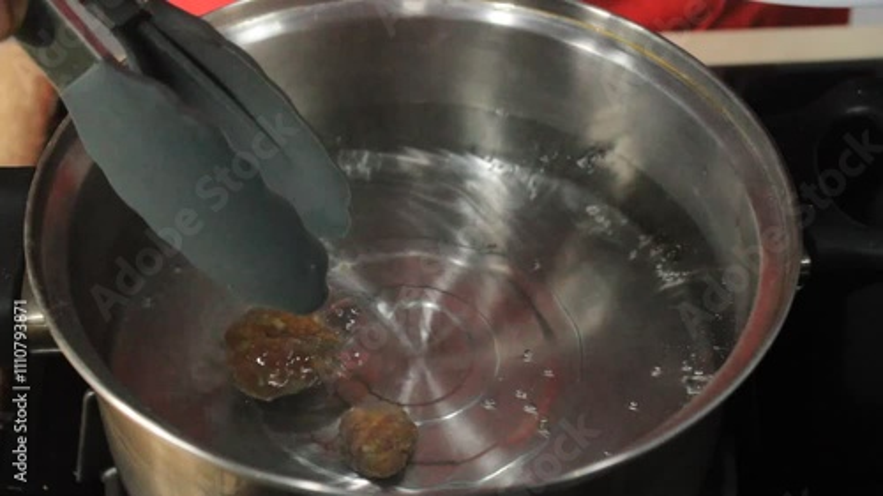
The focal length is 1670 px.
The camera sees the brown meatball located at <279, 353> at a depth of 560 mm.
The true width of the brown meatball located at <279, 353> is 28 mm.
